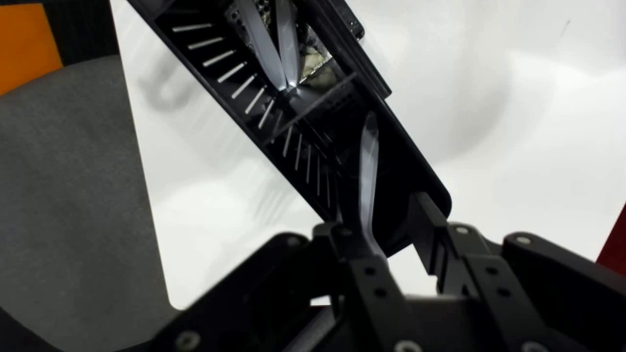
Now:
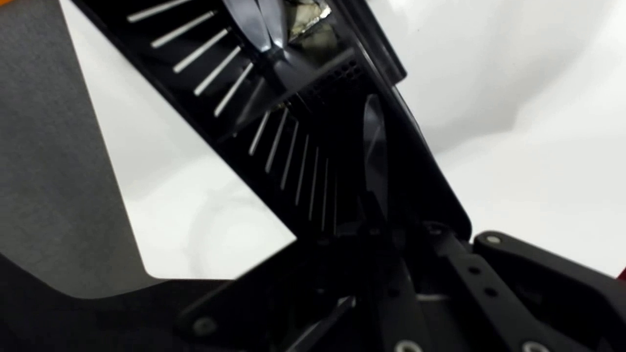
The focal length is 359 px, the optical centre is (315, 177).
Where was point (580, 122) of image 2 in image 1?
[529, 156]
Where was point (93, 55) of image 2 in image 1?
[146, 116]
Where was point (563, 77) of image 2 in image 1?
[510, 122]
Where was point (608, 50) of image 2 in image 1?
[540, 101]
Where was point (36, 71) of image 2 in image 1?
[61, 134]
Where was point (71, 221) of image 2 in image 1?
[78, 274]
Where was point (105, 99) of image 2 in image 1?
[151, 151]
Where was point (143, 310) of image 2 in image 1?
out of view
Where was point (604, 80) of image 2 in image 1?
[541, 123]
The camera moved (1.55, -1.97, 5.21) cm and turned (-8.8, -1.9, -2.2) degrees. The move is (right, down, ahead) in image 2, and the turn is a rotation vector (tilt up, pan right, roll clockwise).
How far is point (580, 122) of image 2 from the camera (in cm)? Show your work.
Same point in image 1: (529, 156)
Lens distortion: small
Without the rotation = (529, 156) rotated by (8.8, 1.9, 2.2) degrees = (552, 108)
Disparity in x = 552 - 580 = -28 px
Pixels from centre = 552 - 315 = 237 px
Depth = (focal length * move right - pixels from centre * move ahead) / disparity = (359 * 1.55 - 237 * 5.21) / (-28) = (556.45 - 1234.77) / (-28) = -678.32 / (-28) = 24.2 cm
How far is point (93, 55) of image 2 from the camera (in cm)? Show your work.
Same point in image 1: (146, 116)
Lens distortion: small
Without the rotation = (146, 116) rotated by (8.8, 1.9, 2.2) degrees = (157, 52)
Disparity in x = 157 - 93 = 64 px
Pixels from centre = 157 - 315 = -158 px
Depth = (focal length * move right - pixels from centre * move ahead) / disparity = (359 * 1.55 - (-158) * 5.21) / 64 = (556.45 - (-823.18)) / 64 = 1379.63 / 64 = 21.6 cm
